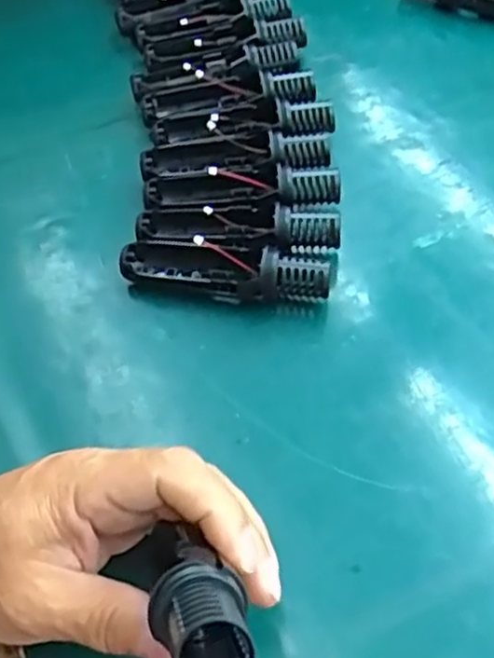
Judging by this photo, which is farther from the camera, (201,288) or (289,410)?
(201,288)

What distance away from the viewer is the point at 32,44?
0.58 metres

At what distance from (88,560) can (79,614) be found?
22 millimetres

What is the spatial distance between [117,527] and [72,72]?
394mm

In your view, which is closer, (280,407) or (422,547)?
(422,547)

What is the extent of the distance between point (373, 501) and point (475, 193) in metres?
0.23

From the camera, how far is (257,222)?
42.3 cm

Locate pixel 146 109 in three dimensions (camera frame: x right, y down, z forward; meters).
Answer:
(-0.071, -0.155, 0.503)

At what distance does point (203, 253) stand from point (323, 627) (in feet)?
0.71

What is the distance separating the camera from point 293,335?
0.41m

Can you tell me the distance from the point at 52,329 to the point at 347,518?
0.645 ft

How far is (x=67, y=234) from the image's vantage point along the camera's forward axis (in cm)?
44.9

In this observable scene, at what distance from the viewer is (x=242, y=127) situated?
48.0cm

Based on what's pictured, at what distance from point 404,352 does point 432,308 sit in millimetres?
38

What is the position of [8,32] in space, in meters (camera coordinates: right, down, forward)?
(-0.199, -0.248, 0.599)

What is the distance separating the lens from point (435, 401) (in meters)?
0.37

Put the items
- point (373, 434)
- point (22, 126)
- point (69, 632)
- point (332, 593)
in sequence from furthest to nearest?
point (22, 126) → point (373, 434) → point (332, 593) → point (69, 632)

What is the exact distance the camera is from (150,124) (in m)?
0.50

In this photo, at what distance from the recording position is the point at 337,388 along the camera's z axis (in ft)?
1.25

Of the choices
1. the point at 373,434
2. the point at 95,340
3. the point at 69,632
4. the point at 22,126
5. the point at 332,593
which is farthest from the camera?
the point at 22,126

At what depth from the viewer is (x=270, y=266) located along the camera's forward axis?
0.40 m

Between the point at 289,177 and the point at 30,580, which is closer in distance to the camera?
the point at 30,580

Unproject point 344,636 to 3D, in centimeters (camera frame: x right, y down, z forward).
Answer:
(4.3, 13.5, 31.1)
